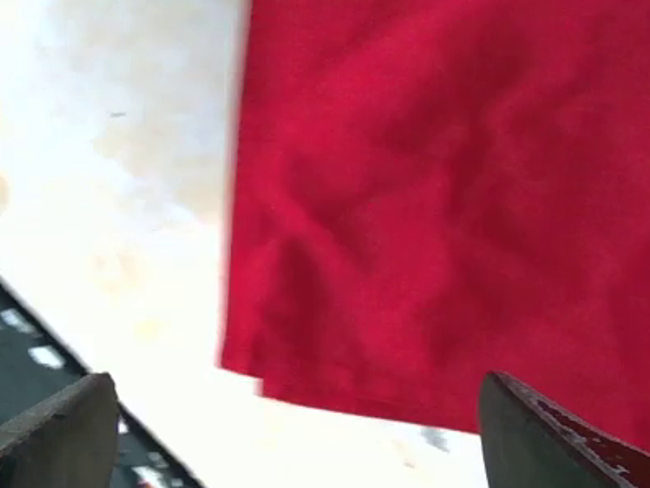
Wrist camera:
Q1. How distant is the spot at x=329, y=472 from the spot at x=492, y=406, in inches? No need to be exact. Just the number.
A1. 5

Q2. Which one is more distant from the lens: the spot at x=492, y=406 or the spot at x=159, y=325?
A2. spot at x=159, y=325

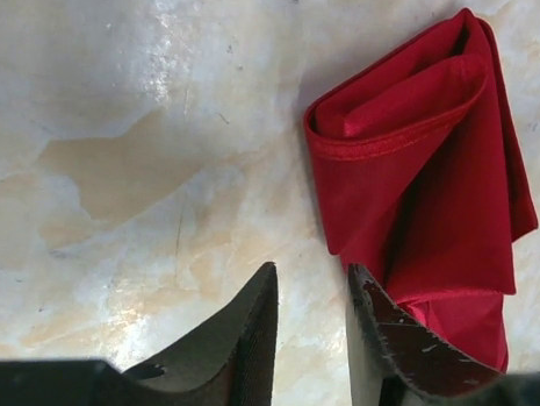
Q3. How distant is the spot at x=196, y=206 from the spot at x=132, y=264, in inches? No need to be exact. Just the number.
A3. 1

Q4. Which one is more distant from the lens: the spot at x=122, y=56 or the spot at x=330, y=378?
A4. spot at x=330, y=378

